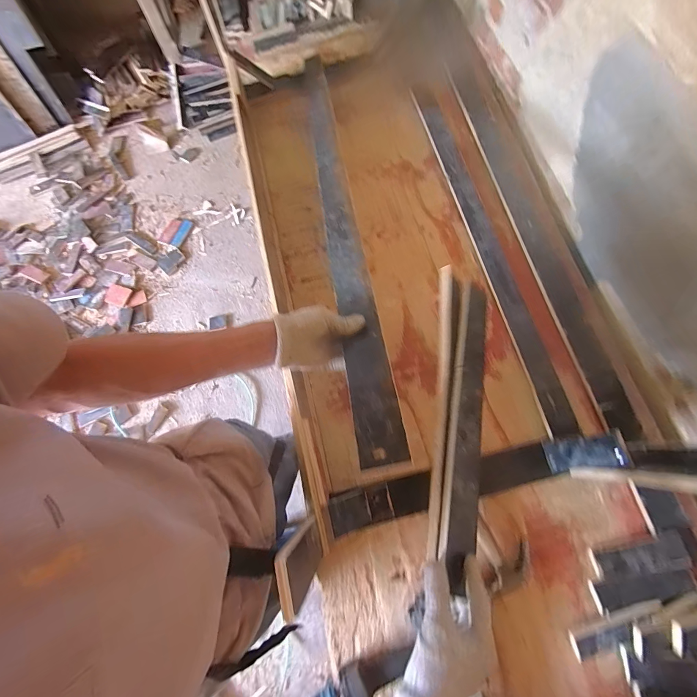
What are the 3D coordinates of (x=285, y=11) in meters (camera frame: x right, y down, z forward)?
(-0.235, -1.255, 1.261)

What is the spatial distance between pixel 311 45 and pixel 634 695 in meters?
1.88

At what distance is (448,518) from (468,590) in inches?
3.09

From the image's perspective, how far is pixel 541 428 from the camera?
0.75 metres

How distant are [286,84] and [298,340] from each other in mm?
1142

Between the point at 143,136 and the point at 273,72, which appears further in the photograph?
the point at 143,136

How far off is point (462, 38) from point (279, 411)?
1.54m

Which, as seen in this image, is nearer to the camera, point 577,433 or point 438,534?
point 438,534

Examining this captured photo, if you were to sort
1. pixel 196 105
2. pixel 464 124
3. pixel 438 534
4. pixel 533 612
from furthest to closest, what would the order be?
pixel 196 105 → pixel 464 124 → pixel 533 612 → pixel 438 534

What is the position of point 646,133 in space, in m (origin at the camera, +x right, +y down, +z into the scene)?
(0.579, -0.419, 0.658)

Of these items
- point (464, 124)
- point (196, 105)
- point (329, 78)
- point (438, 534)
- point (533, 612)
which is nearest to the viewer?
point (438, 534)

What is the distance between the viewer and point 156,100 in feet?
6.63

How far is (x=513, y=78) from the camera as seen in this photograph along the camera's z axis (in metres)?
1.00

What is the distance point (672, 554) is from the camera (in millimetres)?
659

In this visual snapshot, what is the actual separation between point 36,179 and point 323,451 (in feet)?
7.65

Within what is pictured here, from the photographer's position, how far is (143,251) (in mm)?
1788

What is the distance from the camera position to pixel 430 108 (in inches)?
40.98

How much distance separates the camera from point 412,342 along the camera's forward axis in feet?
2.79

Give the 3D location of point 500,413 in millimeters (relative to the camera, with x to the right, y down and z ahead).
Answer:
(359, 153, 796)

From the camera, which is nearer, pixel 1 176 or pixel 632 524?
pixel 632 524

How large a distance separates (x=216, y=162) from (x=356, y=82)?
3.775ft

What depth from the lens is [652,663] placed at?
0.60m

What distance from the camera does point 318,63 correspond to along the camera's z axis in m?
1.16
